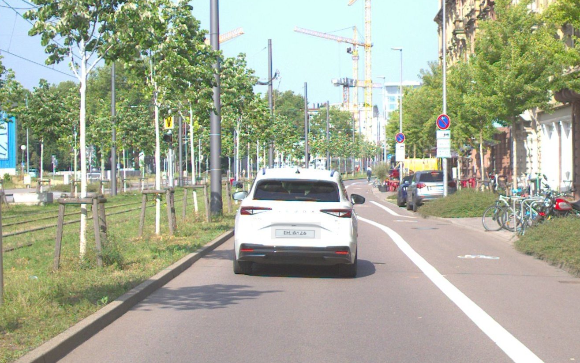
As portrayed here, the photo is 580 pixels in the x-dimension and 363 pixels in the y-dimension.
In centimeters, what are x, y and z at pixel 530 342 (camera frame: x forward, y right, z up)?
(1389, 222, -148)

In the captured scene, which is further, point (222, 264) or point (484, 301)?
point (222, 264)

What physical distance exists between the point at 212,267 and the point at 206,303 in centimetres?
583

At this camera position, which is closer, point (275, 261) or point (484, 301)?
point (484, 301)

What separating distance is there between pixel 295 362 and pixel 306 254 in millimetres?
9192

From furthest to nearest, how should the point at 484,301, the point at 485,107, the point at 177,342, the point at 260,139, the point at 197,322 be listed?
the point at 260,139 → the point at 485,107 → the point at 484,301 → the point at 197,322 → the point at 177,342

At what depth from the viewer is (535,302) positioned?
725 inches

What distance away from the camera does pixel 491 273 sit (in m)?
23.6

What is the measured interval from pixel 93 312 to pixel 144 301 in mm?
1870

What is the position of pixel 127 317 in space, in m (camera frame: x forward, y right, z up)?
(15.36, -1.64, -1.37)

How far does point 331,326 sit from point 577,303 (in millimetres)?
4807

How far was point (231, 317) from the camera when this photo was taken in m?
15.6

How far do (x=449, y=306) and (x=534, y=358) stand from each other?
4660 mm

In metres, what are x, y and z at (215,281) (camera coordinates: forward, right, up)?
(20.11, -1.00, -1.32)

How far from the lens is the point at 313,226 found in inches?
834

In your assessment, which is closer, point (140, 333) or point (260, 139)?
point (140, 333)

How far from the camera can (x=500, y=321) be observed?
15.9 metres

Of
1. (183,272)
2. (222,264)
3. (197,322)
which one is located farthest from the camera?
(222,264)

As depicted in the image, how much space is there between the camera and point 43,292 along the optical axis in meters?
17.6

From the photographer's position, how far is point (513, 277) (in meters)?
22.6

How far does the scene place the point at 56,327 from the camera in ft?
44.2

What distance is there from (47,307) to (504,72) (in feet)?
121

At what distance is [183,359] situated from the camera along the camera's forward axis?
12.2 m
